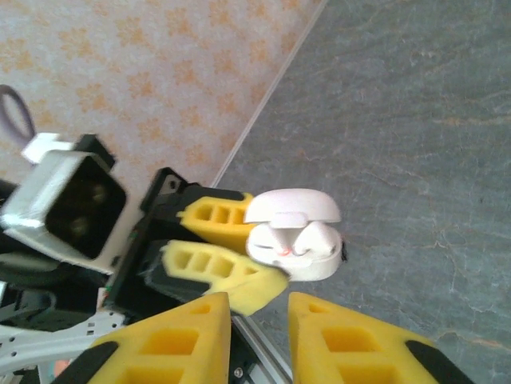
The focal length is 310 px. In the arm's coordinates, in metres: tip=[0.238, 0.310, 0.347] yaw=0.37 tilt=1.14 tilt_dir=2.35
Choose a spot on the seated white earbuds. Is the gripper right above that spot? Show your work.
Seated white earbuds: pixel (317, 237)
Where the gripper would land: (477, 352)
Error right in the image ≈ -0.001 m
Error up in the image ≈ 0.035 m
Image right, in the arm's axes = (cos(yaw), sin(yaw)) = (cos(0.37), sin(0.37)) = (0.932, 0.362)
Image up, in the arm's axes = (-sin(yaw), cos(yaw)) = (-0.362, 0.932)
Move = error right · image right + error up · image up = -0.001 · (0.932, 0.362) + 0.035 · (-0.362, 0.932) = (-0.014, 0.032) m
New position = tip + move = (0.238, 0.310) + (-0.014, 0.032) = (0.224, 0.342) m
Distance to move = √((-0.014)² + 0.032²) = 0.035 m
Lined up (within 0.02 m)? 0.035 ≥ 0.02, so no
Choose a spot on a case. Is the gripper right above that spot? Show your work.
Case: pixel (297, 258)
Where the gripper would land: (477, 352)
Error right in the image ≈ -0.015 m
Error up in the image ≈ 0.028 m
Image right, in the arm's axes = (cos(yaw), sin(yaw)) = (cos(0.37), sin(0.37)) = (0.932, 0.362)
Image up, in the arm's axes = (-sin(yaw), cos(yaw)) = (-0.362, 0.932)
Move = error right · image right + error up · image up = -0.015 · (0.932, 0.362) + 0.028 · (-0.362, 0.932) = (-0.024, 0.021) m
New position = tip + move = (0.238, 0.310) + (-0.024, 0.021) = (0.214, 0.331) m
Distance to move = √((-0.024)² + 0.021²) = 0.032 m
Lined up (within 0.02 m)? 0.032 ≥ 0.02, so no
